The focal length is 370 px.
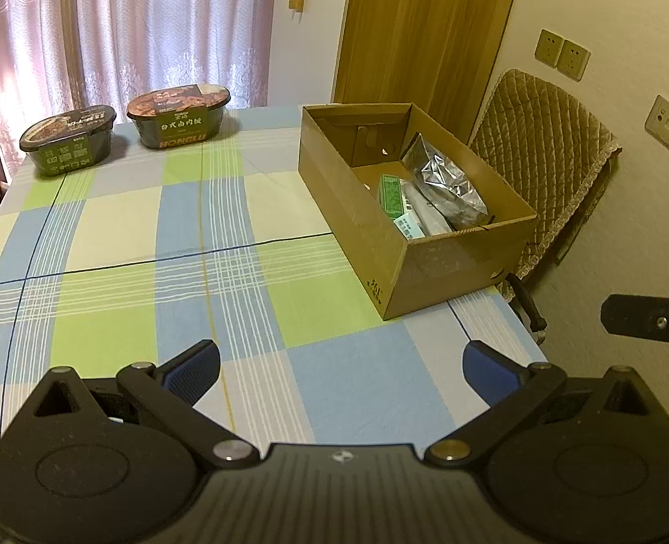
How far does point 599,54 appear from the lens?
592 mm

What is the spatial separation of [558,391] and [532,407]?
1.3 centimetres

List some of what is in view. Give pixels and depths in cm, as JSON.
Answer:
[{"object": "silver foil pouch", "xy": [445, 180], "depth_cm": 52.7}, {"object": "brown cardboard box", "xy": [450, 265], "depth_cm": 41.2}]

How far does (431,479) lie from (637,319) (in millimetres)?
138

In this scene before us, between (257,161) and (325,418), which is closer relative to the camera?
(325,418)

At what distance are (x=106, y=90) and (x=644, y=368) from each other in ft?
6.991

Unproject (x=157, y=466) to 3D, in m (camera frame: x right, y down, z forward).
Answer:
(-0.031, 0.034, 0.053)

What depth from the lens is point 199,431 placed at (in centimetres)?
6.6

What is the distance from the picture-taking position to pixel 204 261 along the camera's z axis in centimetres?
48.1

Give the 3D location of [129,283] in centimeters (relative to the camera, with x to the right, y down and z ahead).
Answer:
(-26.8, 1.8, 43.5)

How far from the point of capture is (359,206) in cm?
43.4

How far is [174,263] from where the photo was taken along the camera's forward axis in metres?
0.472

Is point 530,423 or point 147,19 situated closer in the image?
point 530,423

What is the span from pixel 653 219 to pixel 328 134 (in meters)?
0.721

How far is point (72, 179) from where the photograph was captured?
558mm

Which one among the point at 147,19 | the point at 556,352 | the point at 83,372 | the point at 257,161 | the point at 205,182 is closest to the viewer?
the point at 83,372

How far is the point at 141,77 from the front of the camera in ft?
4.295

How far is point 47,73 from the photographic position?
3.369 feet
